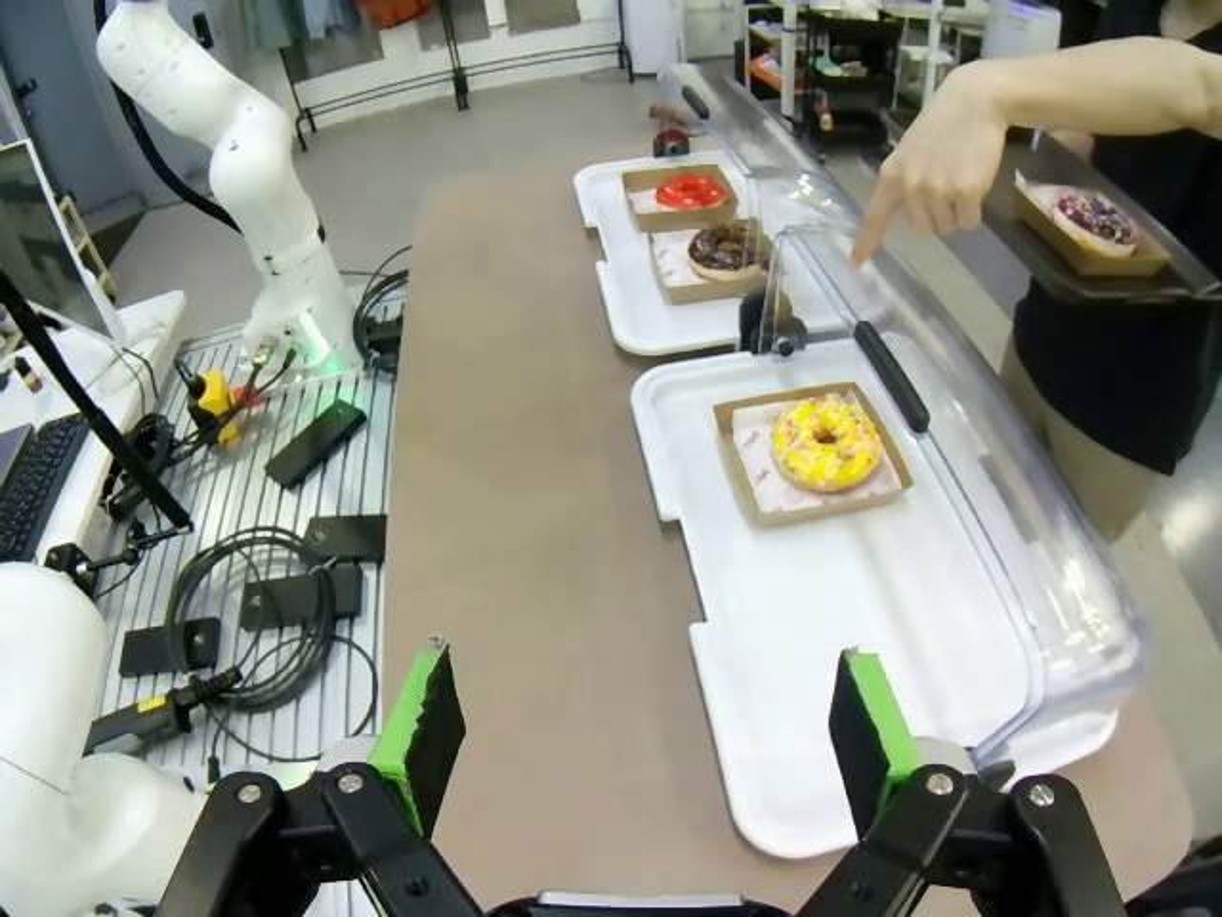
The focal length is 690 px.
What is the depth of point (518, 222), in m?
0.933
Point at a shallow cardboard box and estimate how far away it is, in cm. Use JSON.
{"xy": [722, 411], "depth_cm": 61.8}
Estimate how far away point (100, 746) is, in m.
0.575
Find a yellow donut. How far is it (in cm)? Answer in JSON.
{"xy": [825, 440], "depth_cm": 59.8}
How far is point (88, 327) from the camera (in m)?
0.850
